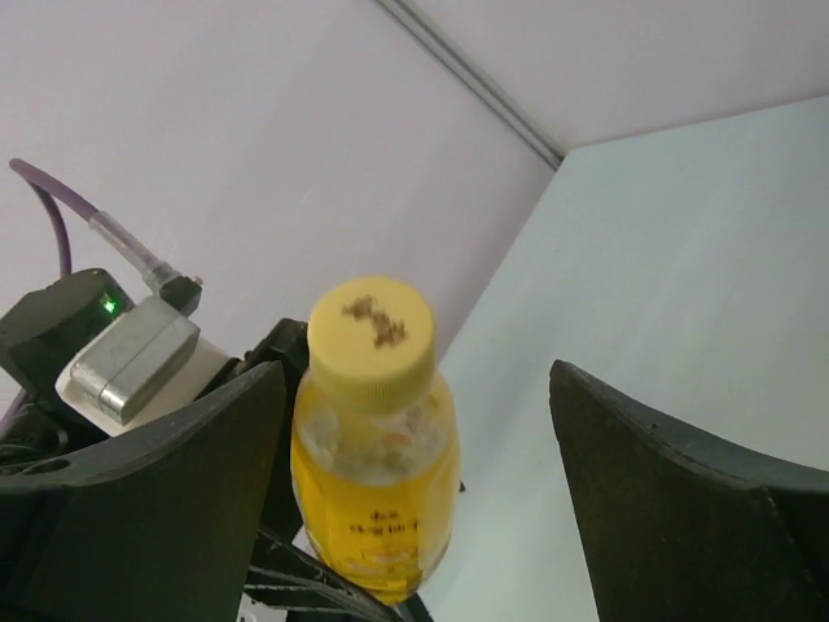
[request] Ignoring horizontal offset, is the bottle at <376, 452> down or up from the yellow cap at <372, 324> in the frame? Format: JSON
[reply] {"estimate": "down"}
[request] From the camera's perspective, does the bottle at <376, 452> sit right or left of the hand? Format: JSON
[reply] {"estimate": "left"}
